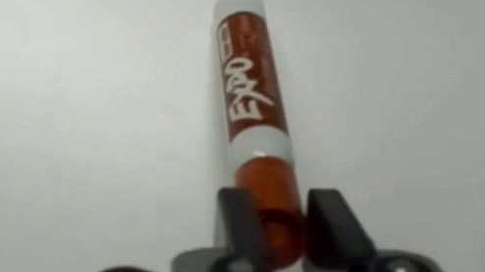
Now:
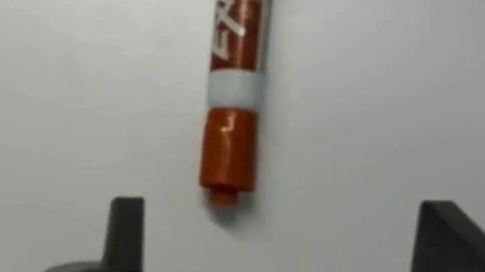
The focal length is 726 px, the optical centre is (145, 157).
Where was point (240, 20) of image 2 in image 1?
moved
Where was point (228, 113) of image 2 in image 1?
moved
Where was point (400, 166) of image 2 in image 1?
out of view
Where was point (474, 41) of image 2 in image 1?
out of view
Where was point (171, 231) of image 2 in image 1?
out of view
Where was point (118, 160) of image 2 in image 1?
out of view
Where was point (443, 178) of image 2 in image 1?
out of view
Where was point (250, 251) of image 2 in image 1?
out of view
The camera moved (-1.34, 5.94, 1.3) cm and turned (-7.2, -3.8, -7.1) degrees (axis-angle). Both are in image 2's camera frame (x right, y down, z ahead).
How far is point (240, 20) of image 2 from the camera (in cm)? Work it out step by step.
Same point in image 1: it moved, so can't triangulate
Depth ~ 21.4 cm
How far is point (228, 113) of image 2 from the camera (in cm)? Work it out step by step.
Same point in image 1: it moved, so can't triangulate
Depth ~ 21.1 cm
